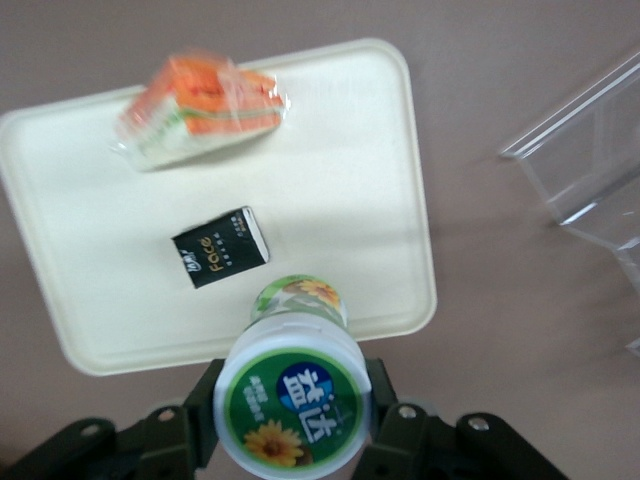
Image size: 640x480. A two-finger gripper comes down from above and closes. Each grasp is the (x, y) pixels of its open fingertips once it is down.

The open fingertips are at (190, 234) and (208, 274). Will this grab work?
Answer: No

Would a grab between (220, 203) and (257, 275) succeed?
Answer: Yes

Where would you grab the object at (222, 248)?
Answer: [[208, 208], [240, 280]]

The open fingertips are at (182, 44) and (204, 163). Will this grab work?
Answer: Yes

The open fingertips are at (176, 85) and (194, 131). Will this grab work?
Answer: No

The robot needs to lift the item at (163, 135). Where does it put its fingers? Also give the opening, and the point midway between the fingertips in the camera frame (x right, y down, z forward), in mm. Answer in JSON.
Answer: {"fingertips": [[164, 53], [206, 161]], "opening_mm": 76, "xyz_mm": [-97, -92, 269]}

